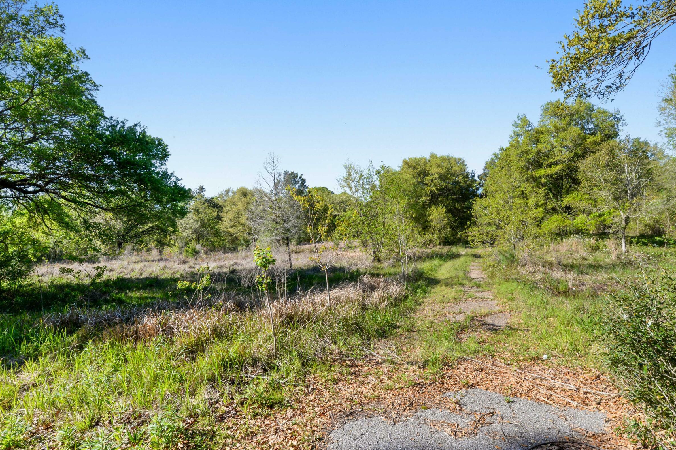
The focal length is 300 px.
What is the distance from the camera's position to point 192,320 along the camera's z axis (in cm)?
664

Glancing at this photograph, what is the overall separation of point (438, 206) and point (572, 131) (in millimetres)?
12630

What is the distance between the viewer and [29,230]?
13.8 meters

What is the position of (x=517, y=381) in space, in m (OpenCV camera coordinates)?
(2.85, 2.49, 4.42)

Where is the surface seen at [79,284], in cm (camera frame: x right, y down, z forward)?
(-1062, 253, 1314)

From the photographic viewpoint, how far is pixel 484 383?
444cm

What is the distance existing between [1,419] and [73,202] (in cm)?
1164

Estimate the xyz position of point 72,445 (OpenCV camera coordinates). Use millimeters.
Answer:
(-2929, 2473, 3453)

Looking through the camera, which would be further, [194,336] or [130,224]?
[130,224]

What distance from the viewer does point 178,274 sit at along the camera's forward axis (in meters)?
15.8

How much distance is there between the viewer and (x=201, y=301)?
878cm

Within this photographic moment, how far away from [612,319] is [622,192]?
19891 mm

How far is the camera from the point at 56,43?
39.6 feet

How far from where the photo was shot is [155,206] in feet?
46.3

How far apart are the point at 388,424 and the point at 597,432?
2292 millimetres

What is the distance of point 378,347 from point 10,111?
13802 mm

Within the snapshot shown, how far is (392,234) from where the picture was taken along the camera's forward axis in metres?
13.4

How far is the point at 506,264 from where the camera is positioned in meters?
15.1

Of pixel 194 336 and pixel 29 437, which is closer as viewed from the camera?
pixel 29 437

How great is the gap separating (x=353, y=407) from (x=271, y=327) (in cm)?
271

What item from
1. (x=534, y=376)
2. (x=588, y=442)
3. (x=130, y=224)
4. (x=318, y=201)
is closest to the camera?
(x=588, y=442)

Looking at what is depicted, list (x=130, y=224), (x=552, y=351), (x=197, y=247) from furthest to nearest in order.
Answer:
1. (x=197, y=247)
2. (x=130, y=224)
3. (x=552, y=351)

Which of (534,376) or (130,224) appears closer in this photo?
(534,376)
